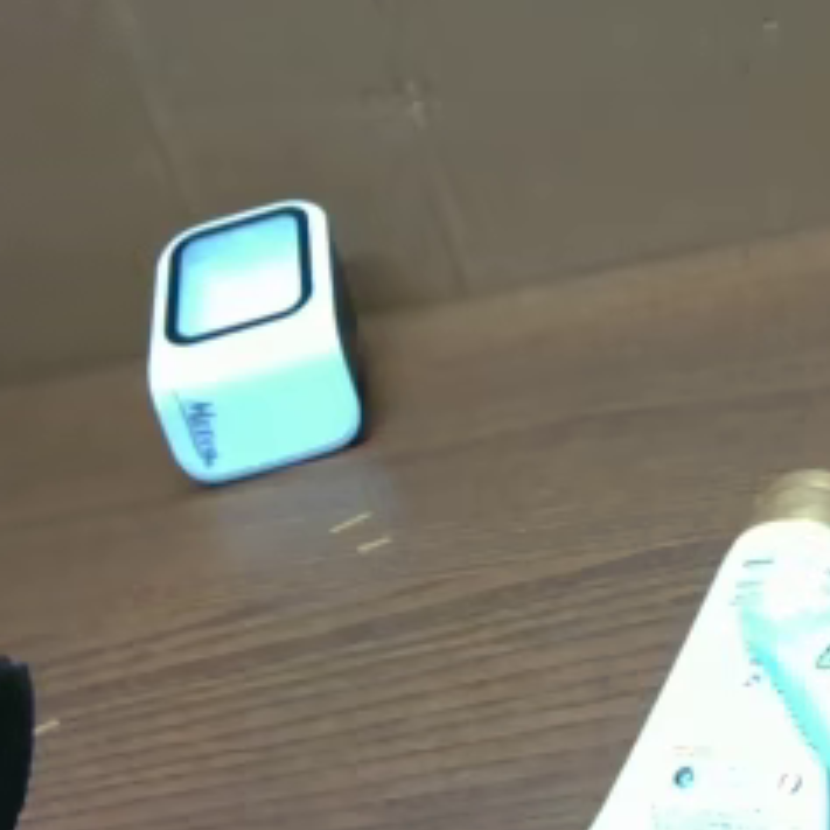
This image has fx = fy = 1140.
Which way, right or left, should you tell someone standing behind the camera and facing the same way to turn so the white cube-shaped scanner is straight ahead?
Left.
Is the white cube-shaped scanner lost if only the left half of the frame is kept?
No.
